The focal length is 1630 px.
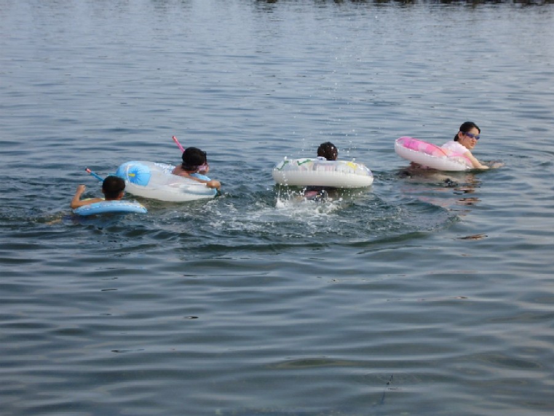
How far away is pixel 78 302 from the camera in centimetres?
1305

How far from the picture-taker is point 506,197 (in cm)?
1957

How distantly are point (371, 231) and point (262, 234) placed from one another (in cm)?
114

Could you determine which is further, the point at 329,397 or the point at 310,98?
the point at 310,98

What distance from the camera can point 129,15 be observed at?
65.8 metres

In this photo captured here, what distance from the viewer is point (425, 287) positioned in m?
13.9

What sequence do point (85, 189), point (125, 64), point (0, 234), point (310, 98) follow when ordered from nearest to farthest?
1. point (0, 234)
2. point (85, 189)
3. point (310, 98)
4. point (125, 64)

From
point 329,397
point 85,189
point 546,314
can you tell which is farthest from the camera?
point 85,189

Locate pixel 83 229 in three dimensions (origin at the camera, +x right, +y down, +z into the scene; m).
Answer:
(-1.95, 0.21, 16.47)

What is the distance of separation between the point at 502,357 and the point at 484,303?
1.85 metres

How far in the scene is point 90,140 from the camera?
25.2 meters

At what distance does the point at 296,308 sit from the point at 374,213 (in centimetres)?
486

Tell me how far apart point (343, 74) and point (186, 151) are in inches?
810

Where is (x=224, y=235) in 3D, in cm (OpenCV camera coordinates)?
(-52, 27, 1600)

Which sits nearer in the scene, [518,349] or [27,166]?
[518,349]

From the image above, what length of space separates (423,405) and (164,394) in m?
1.64

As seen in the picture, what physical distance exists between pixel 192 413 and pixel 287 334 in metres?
2.12

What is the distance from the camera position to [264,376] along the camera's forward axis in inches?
423

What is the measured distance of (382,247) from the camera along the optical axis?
51.3 ft

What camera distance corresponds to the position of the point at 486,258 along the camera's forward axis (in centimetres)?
1537

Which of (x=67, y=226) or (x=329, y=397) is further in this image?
(x=67, y=226)

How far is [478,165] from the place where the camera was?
72.2 ft

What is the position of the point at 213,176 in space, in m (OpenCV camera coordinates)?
(-0.83, -0.40, 21.22)
